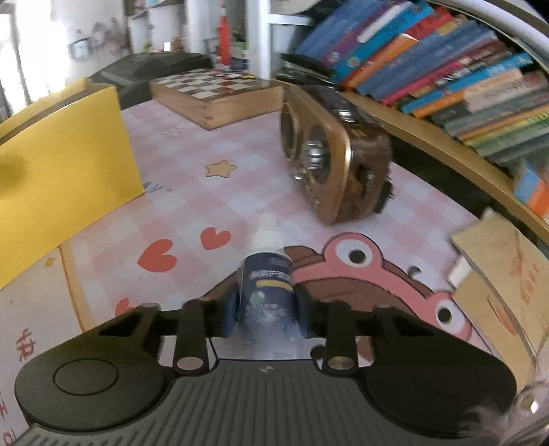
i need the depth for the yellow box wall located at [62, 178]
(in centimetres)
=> 16.9cm
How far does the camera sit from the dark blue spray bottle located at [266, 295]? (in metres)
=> 0.117m
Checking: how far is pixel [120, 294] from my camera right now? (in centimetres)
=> 16.5cm
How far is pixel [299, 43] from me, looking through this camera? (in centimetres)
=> 40.9cm
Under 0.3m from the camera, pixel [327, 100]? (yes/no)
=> yes
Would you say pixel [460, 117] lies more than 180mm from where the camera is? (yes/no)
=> yes
